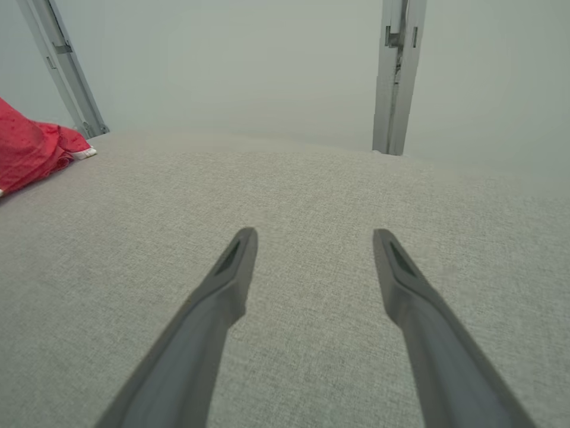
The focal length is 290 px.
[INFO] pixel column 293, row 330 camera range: 19 cm
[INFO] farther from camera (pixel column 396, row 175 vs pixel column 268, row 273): pixel column 396, row 175
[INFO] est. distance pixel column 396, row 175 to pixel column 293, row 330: 23 cm
